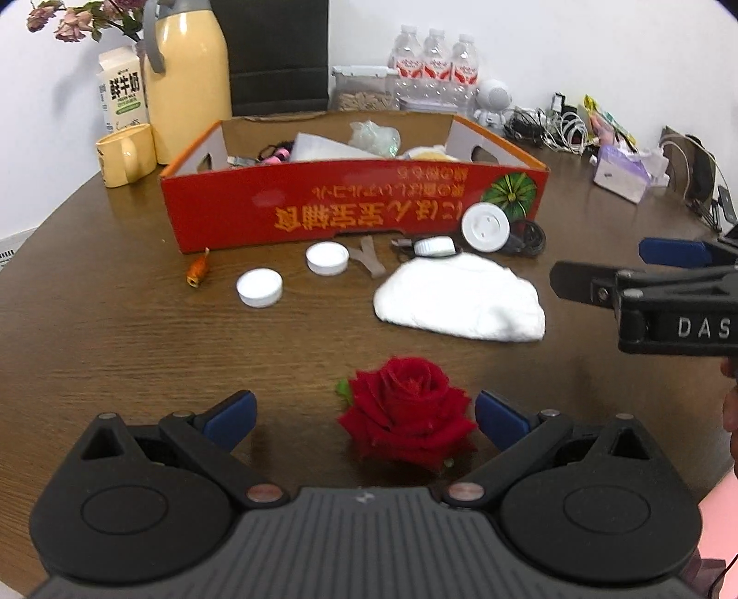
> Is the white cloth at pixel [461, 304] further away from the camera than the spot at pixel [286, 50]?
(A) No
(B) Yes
A
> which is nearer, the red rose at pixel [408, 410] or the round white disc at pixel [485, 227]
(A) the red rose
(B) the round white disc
A
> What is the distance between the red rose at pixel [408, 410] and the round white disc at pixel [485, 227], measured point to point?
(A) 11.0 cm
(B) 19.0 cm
B
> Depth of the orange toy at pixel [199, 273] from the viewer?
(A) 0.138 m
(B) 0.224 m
B
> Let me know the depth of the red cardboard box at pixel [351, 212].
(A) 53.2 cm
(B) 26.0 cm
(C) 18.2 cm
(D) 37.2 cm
B
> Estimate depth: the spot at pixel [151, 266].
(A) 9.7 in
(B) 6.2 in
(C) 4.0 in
A
